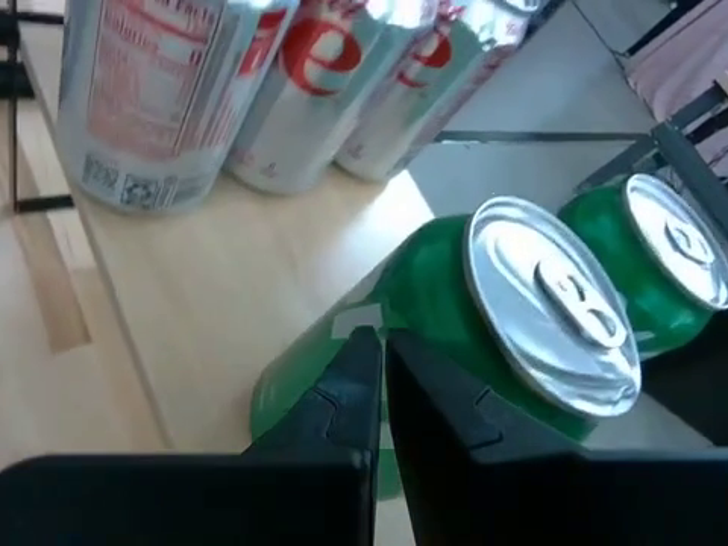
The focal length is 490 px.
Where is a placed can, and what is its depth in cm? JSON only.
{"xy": [649, 240], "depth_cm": 15.7}
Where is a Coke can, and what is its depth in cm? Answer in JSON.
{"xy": [451, 61], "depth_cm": 22.0}
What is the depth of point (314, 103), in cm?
19.9
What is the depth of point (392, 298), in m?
0.121
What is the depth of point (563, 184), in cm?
255.3
